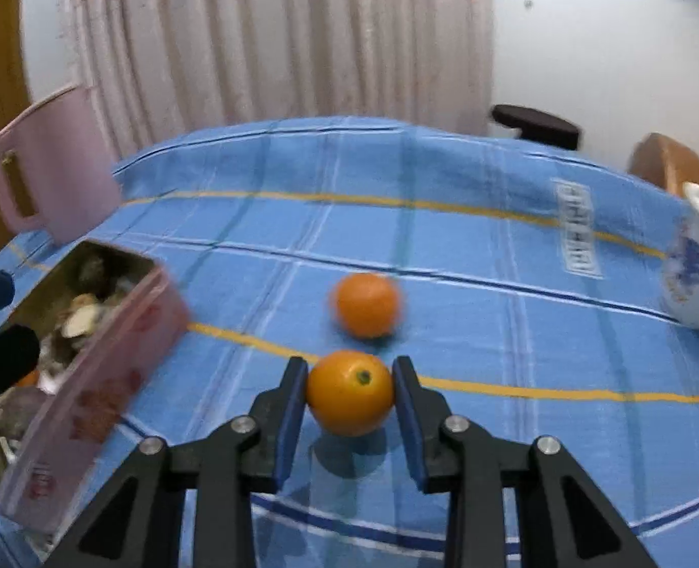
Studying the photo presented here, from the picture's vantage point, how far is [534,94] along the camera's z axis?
1.700 meters

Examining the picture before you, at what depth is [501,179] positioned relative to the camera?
0.234 metres

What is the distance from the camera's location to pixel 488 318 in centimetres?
17.3

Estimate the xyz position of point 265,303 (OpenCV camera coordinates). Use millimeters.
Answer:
(-54, 12, 195)

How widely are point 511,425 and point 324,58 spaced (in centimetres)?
140.9

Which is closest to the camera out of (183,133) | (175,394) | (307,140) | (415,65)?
(175,394)

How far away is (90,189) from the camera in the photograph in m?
0.307

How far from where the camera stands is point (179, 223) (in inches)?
11.36

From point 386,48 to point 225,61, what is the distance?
2.633 ft

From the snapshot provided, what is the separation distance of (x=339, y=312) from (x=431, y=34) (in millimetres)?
1956

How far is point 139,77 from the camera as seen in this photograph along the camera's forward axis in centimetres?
65.5

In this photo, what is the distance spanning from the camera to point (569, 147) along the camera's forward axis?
137.0 cm

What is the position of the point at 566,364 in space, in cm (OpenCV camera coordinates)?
(12.4, 4.5, 14.2)

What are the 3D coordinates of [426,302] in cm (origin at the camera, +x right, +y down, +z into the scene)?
(4.7, 1.1, 18.8)

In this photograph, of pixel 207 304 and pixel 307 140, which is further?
pixel 307 140

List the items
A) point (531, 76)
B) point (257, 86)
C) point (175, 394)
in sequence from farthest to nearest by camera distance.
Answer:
point (531, 76) → point (257, 86) → point (175, 394)

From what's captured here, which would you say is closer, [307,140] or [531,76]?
[307,140]

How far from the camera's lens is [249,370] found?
0.157 meters

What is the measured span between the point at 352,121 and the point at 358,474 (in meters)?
0.306

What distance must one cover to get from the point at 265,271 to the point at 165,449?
16.7cm

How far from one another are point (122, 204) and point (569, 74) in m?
2.558

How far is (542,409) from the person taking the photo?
12.5cm

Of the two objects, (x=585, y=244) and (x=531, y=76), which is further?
(x=531, y=76)
